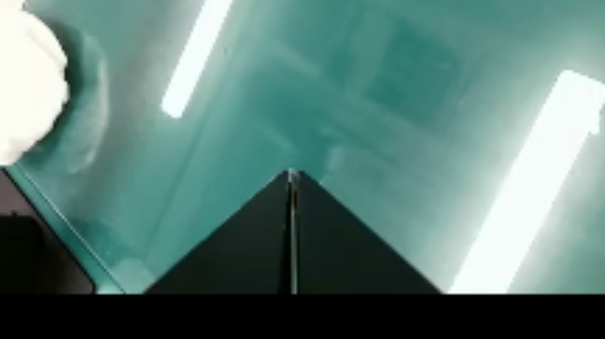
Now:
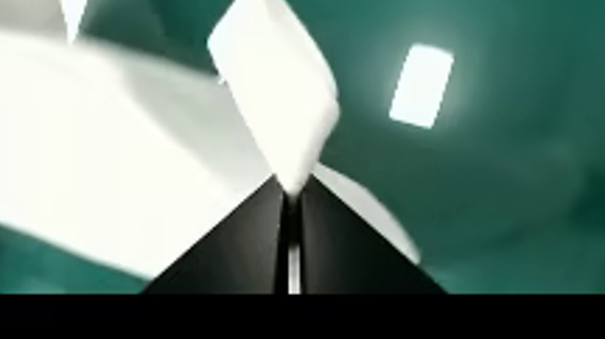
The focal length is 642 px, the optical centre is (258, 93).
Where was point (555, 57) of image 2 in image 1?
out of view
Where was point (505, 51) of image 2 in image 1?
out of view
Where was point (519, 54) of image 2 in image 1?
out of view
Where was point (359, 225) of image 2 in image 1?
on the gripper
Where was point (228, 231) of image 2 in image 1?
on the gripper
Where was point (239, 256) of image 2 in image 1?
on the gripper
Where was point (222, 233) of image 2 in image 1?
on the gripper
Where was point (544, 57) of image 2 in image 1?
out of view
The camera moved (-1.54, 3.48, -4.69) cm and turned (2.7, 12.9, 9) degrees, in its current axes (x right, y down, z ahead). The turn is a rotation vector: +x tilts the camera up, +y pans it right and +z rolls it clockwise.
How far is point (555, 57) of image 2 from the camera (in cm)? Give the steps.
In image 1: out of view, so can't triangulate
Depth by eye: about 40.3 cm
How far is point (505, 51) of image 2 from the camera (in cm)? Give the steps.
In image 1: out of view, so can't triangulate
Depth by eye: about 41.8 cm
